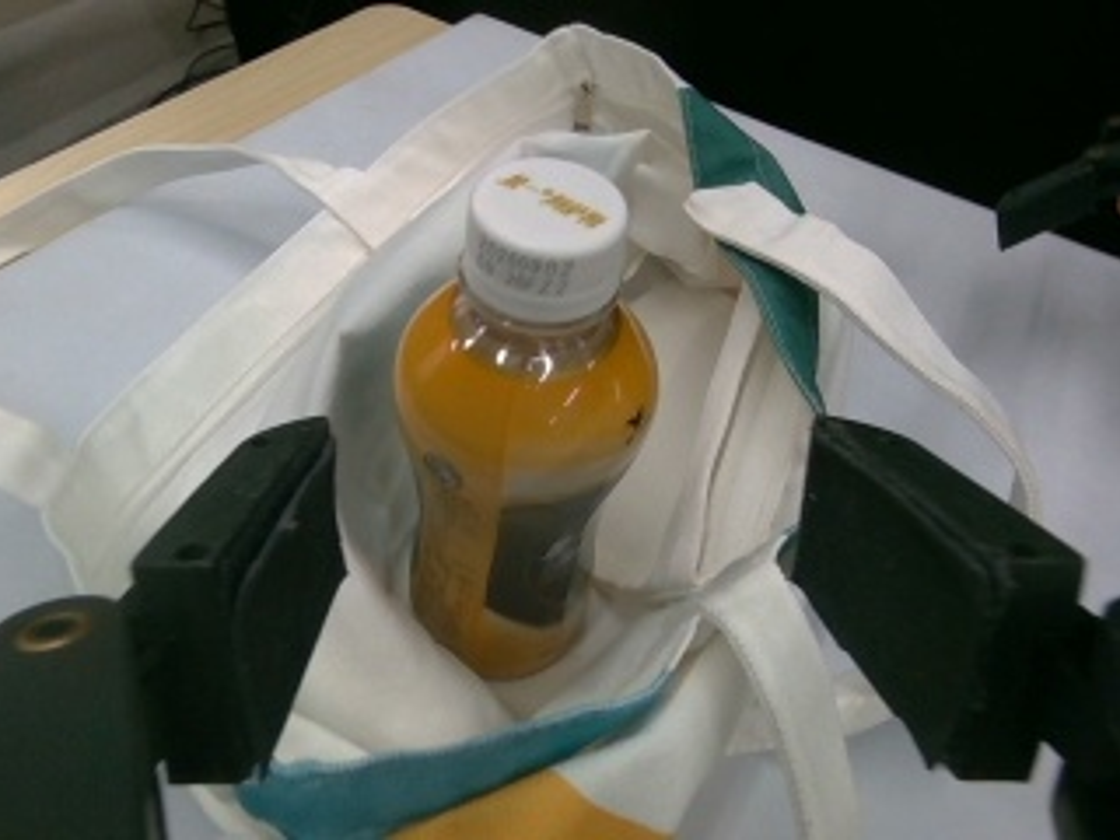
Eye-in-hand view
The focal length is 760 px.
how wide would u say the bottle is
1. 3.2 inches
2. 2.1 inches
2. 2.1 inches
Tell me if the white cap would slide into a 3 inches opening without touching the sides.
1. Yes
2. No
1. Yes
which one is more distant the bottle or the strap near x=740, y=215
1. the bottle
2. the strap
2. the strap
